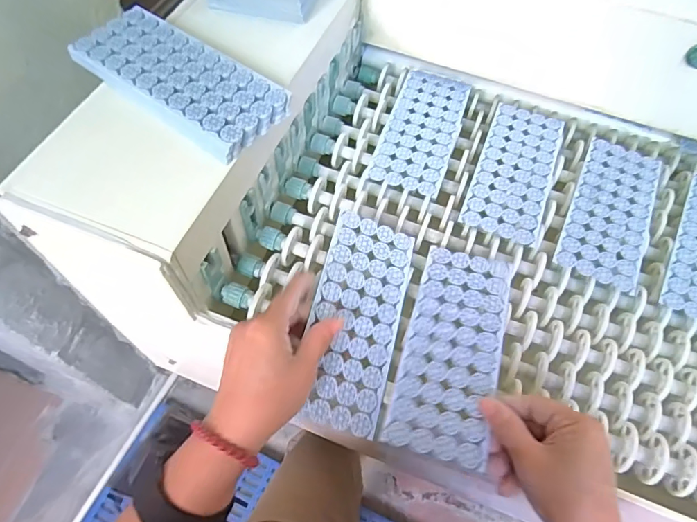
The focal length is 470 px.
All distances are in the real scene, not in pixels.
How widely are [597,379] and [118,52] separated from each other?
511 millimetres

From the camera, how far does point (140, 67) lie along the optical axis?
40.7cm

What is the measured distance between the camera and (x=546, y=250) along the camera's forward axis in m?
0.476

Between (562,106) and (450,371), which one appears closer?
(450,371)

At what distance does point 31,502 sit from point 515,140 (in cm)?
138.5

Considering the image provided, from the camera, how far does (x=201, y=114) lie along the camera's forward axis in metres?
0.381

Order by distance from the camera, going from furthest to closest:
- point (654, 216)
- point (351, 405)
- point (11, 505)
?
1. point (11, 505)
2. point (654, 216)
3. point (351, 405)

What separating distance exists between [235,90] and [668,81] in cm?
53.3

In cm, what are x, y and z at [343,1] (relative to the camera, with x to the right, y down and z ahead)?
(-0.6, -27.9, 50.2)

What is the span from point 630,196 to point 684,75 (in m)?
0.201

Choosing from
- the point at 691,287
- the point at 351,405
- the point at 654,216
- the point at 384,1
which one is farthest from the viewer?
the point at 384,1

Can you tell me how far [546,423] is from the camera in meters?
0.341

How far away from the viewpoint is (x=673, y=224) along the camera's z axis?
49.8 centimetres

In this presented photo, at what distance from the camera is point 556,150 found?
0.535m

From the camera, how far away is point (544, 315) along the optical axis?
44.4cm

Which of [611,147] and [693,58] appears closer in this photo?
[693,58]

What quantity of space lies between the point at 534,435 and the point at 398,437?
10.1 cm

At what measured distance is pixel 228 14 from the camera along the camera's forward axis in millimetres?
478

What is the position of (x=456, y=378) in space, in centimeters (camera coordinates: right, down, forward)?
(8.9, 9.6, 38.3)

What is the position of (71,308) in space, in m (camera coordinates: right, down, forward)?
(-0.516, 0.088, 0.866)

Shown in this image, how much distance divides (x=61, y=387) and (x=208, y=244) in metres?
1.204

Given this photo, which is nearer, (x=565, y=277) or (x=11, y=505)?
(x=565, y=277)

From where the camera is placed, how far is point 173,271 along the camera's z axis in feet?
1.138
